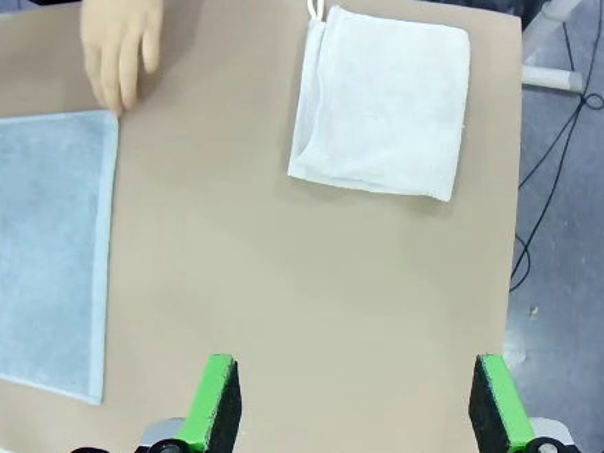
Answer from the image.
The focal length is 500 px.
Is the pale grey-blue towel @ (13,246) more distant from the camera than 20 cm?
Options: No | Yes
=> Yes
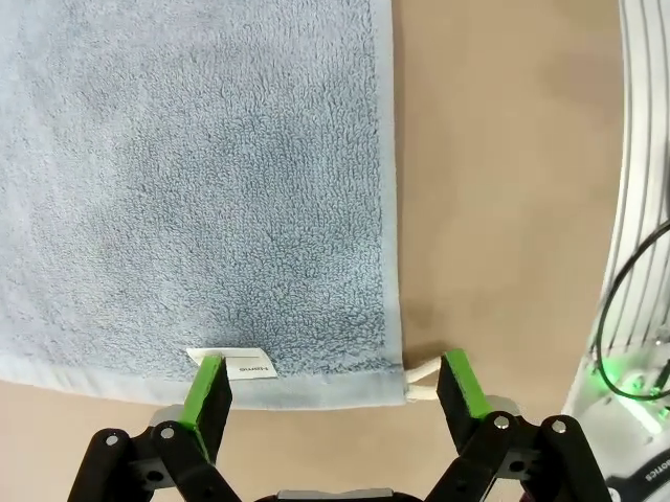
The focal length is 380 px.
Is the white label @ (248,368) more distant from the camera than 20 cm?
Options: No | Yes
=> No
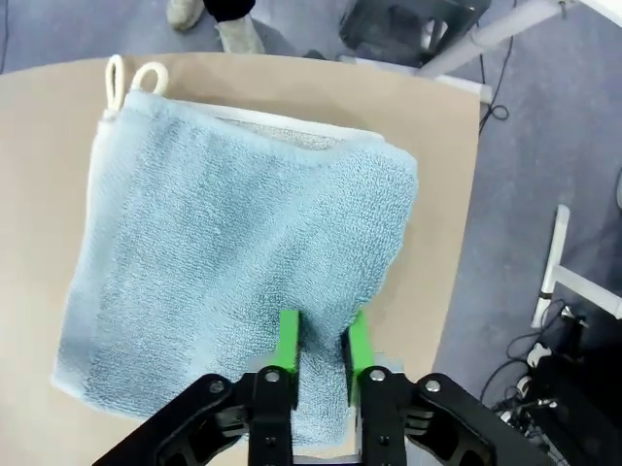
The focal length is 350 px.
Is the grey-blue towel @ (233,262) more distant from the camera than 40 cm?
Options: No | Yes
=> No
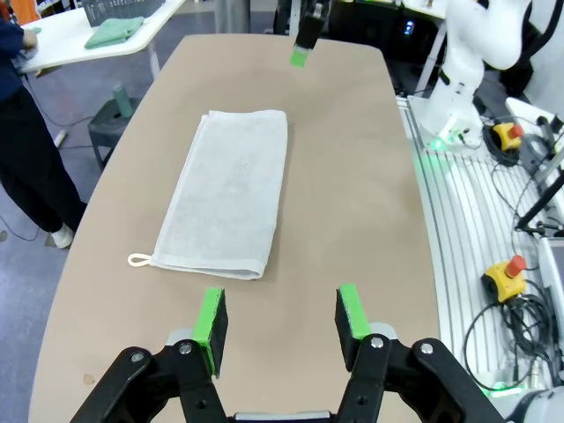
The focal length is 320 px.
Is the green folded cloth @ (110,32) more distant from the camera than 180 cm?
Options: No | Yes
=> No
